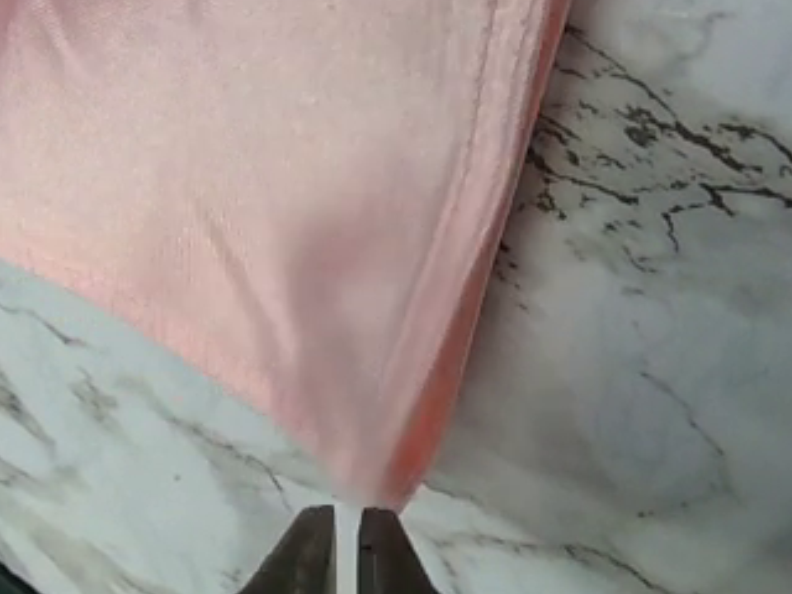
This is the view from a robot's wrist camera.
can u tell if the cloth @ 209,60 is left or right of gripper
I'm going with left.

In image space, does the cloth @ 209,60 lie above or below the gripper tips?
In the picture, the cloth @ 209,60 is above the gripper tips.

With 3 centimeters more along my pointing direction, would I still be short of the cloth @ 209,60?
Yes

